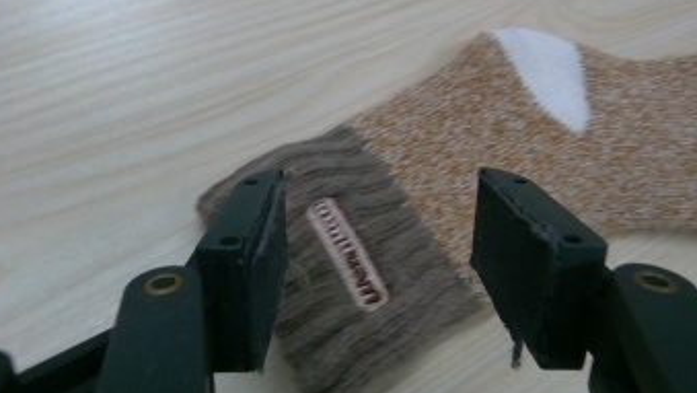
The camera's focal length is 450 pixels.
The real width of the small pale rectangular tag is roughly 1.2 cm.
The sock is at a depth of 18.6 cm.
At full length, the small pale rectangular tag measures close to 4.2 cm.
